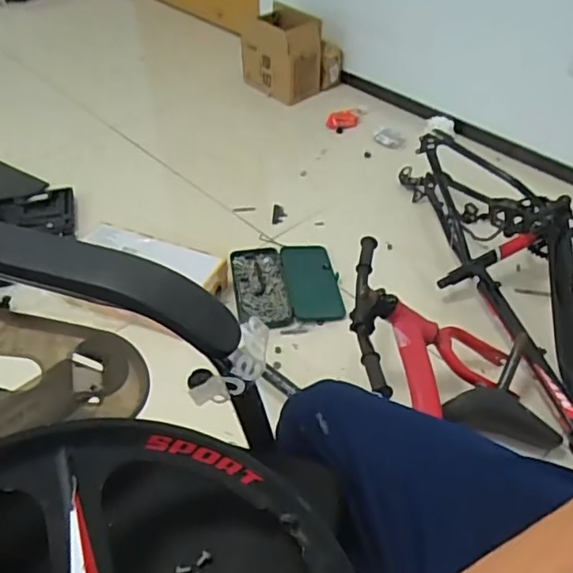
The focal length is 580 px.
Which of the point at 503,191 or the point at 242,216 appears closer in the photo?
the point at 503,191

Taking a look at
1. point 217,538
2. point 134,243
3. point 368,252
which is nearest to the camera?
point 217,538

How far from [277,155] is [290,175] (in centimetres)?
8.5

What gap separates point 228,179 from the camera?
1.615 metres

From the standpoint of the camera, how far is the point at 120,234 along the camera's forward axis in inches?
54.47

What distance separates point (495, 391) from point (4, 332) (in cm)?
86.3

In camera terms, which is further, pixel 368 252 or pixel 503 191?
pixel 503 191

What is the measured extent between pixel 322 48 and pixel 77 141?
0.872 m

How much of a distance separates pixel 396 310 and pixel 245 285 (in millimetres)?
445

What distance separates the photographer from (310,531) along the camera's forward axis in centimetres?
48.5

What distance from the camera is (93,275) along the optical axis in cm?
44.9

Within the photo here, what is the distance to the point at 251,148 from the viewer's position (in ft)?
5.726

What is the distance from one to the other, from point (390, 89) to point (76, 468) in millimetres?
1815

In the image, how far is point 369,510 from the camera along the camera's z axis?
0.530 m

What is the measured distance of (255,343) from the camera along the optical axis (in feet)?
1.648

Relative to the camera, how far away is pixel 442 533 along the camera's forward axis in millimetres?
520

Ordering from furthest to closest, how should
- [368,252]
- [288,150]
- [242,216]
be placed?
[288,150]
[242,216]
[368,252]

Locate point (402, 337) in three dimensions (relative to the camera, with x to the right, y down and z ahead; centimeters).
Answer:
(20.5, 9.0, 102.6)

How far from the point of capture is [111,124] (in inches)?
72.79

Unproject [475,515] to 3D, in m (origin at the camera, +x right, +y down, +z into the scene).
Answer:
(0.169, 0.205, 0.518)

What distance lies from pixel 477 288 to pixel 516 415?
0.352 meters

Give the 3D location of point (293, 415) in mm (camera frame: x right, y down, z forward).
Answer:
(7, 136, 613)

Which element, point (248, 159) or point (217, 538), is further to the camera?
point (248, 159)
